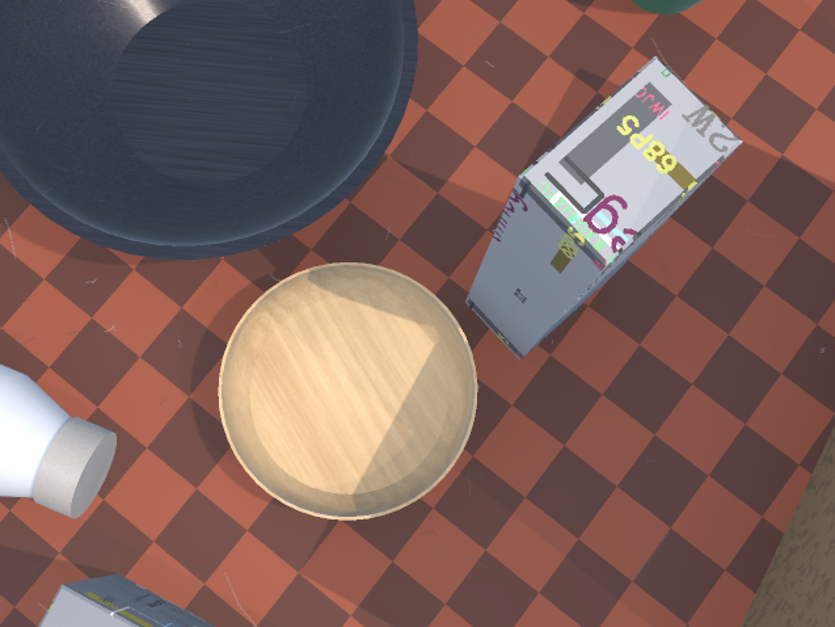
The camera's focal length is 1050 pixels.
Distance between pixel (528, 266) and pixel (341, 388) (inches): 4.1
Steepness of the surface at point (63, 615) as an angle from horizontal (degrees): 0
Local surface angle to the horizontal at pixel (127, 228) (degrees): 58
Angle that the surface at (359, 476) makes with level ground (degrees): 0
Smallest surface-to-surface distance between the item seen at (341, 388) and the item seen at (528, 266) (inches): 0.4
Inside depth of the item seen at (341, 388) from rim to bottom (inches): 0.6
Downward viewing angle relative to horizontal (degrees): 78
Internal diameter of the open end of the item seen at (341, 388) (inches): 3.3
